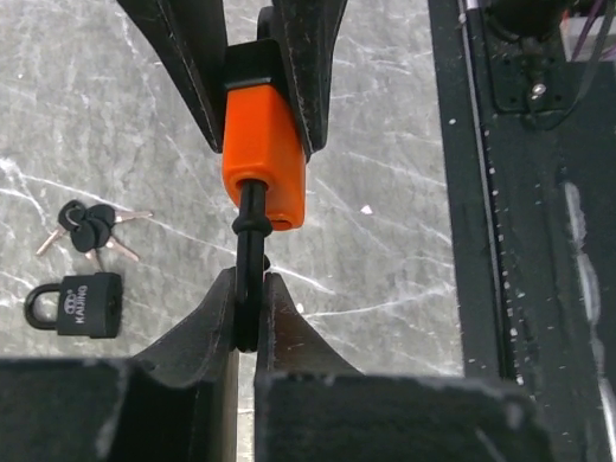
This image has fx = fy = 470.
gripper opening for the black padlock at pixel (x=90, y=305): 2 in.
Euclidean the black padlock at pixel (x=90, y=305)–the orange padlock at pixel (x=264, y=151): 13 in.
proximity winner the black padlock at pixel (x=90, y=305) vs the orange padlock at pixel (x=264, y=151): The orange padlock.
